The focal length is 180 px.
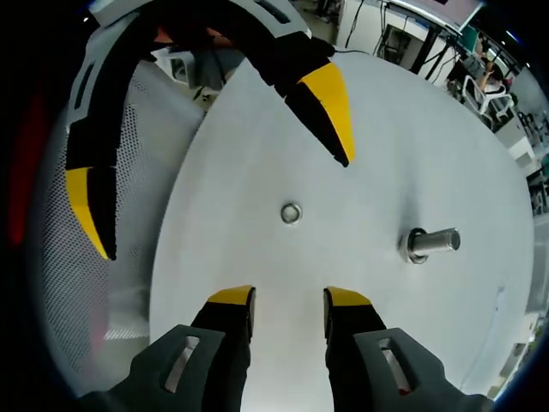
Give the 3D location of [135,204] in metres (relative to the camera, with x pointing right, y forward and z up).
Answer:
(-0.170, 0.163, 0.006)

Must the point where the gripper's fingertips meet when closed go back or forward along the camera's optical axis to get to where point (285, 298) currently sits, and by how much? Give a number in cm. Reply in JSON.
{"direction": "forward", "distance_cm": 2.3}

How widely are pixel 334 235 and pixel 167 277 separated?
175 mm

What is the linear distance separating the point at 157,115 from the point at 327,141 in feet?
0.63

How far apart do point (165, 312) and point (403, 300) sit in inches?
9.95

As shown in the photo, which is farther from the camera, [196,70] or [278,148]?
[196,70]

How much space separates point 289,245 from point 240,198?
6.5 centimetres

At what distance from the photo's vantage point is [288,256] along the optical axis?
0.520ft

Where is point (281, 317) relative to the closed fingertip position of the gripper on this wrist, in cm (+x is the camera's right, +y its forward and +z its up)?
(-0.3, 1.9, -3.5)

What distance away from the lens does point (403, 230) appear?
0.524 ft

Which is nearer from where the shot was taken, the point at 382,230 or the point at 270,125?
the point at 382,230

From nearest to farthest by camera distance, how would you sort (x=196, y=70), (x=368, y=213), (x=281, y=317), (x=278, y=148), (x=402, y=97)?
1. (x=281, y=317)
2. (x=368, y=213)
3. (x=278, y=148)
4. (x=402, y=97)
5. (x=196, y=70)

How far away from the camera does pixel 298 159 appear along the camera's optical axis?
0.598 feet

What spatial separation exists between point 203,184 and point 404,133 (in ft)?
0.86

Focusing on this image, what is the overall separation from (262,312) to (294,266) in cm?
5.3

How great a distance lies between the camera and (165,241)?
0.17 m

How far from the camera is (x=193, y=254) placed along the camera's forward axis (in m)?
0.16

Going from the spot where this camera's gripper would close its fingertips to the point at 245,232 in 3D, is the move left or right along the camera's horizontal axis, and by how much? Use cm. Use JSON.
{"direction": "left", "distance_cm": 3.6}

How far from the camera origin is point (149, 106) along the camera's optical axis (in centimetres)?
13.7

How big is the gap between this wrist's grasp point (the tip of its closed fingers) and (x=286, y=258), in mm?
37

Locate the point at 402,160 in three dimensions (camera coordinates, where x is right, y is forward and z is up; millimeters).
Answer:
(148, 180, 59)

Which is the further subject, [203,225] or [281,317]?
[203,225]

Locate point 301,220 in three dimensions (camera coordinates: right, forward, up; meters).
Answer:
(0.019, 0.166, -0.009)

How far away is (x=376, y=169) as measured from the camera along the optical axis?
177 millimetres

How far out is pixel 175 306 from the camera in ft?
0.48

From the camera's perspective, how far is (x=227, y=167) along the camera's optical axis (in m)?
0.18

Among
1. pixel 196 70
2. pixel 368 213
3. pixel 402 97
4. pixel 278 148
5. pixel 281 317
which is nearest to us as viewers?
pixel 281 317
